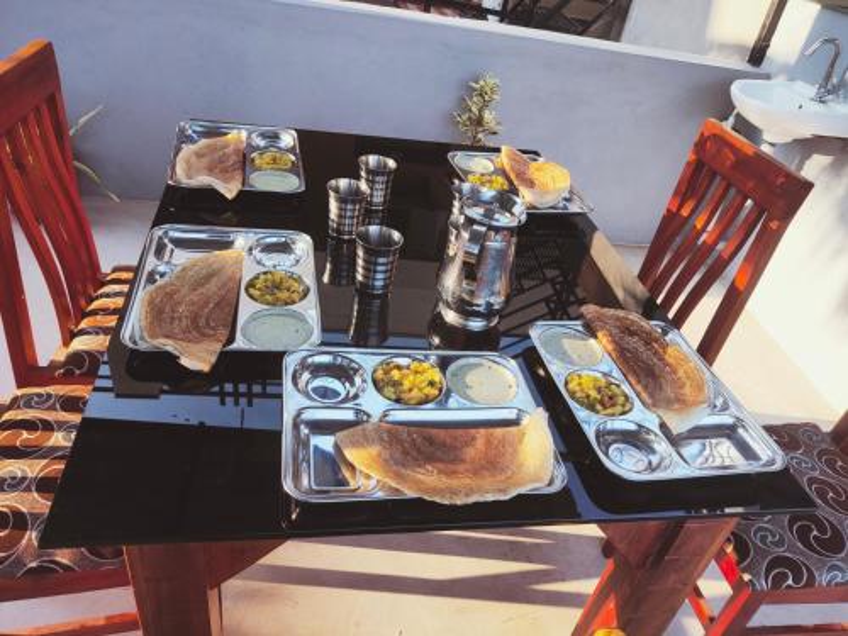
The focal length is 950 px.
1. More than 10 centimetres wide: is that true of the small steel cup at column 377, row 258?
no
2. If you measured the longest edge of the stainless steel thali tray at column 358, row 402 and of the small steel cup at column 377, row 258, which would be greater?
the stainless steel thali tray
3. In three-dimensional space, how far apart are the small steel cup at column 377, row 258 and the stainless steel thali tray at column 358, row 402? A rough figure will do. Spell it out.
twenty-seven centimetres
